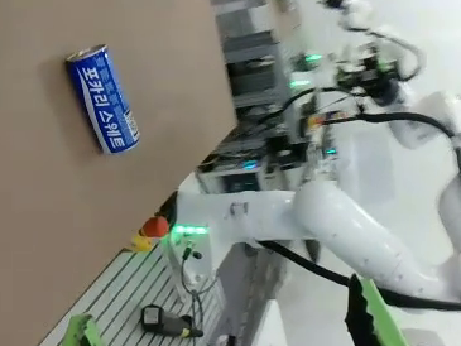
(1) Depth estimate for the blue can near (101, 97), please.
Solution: 51.7 cm.
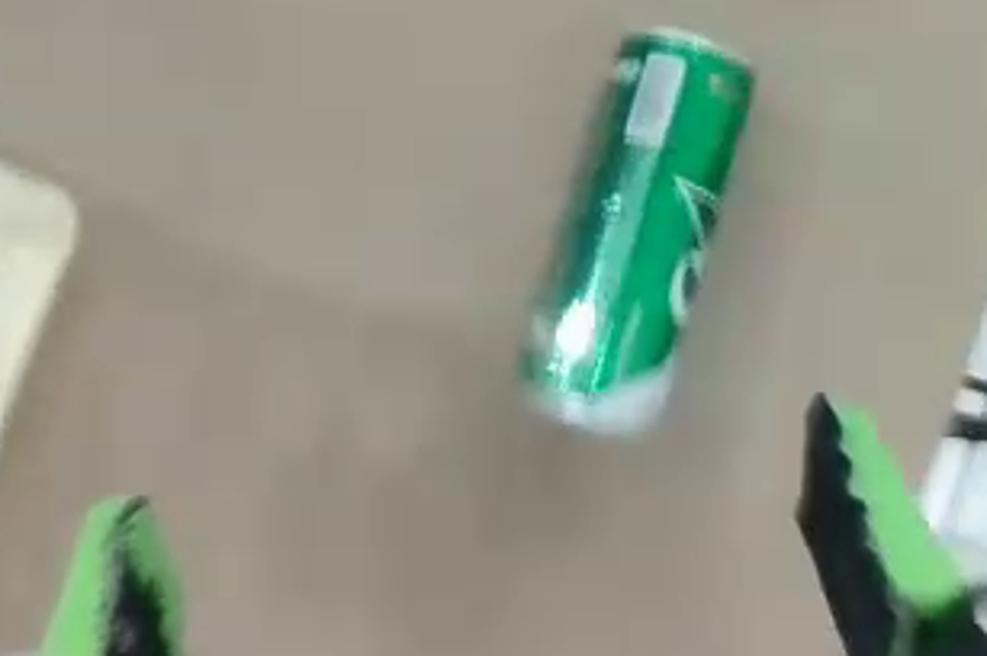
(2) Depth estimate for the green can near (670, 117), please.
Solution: 39.4 cm.
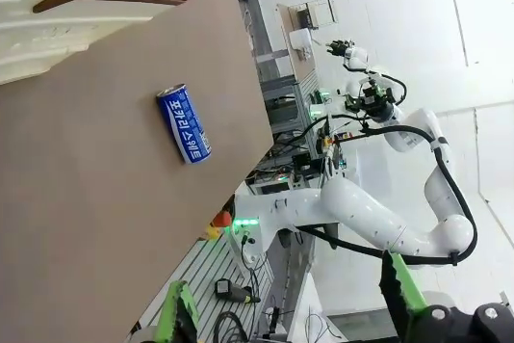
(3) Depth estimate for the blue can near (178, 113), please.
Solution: 53.3 cm.
